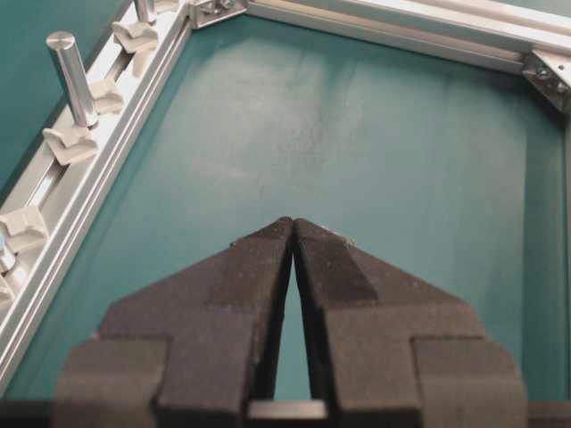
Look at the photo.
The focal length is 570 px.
Can you see whether the spot at (330,208) or the spot at (517,79) is farther from the camera? -> spot at (517,79)
Next, the distance between the spot at (338,402) and the spot at (525,165). Report lengths in centimeters. -> 29.0
distance from camera to the spot at (39,374) in centimeters? -> 24.2
10 centimeters: is the spot at (215,196) farther than that from the camera? Answer yes or no. -> yes
depth from camera for the spot at (525,165)
Report lengths in centimeters. -> 32.3
The spot at (338,402) vs the spot at (554,42): is the first one farther from the camera? Answer yes or no. -> no
What's the as-the-crow-flies distance from the spot at (39,374) to the spot at (330,208) in centimeters? -> 15.8
